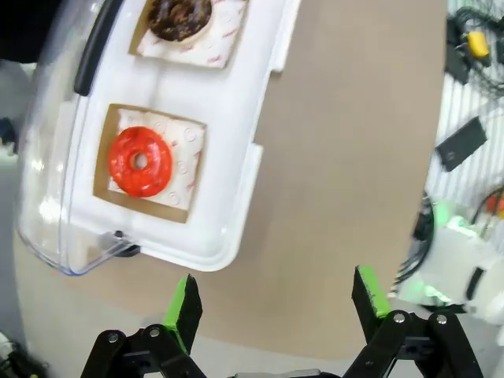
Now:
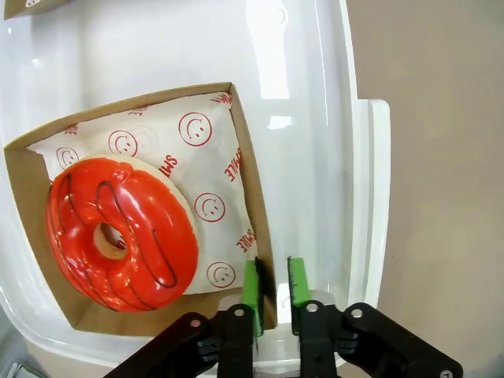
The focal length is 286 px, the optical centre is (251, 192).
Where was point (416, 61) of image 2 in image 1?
[293, 138]
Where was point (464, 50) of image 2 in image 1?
[326, 138]
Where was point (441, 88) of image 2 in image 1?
[303, 153]
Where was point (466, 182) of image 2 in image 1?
[308, 204]
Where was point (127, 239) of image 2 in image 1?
[147, 163]
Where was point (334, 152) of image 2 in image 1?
[237, 163]
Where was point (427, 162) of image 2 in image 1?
[284, 185]
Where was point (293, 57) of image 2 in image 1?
[234, 121]
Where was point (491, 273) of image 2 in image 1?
[325, 273]
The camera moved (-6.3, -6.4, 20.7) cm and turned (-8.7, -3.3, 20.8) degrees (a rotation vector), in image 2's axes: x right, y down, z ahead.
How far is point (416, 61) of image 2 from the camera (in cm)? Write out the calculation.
In image 1: (293, 138)
Lens distortion: too large to triangulate
Depth ≈ 13.8 cm
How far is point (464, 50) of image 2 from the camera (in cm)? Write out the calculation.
In image 1: (326, 138)
Lens distortion: too large to triangulate
Depth ≈ 13.3 cm
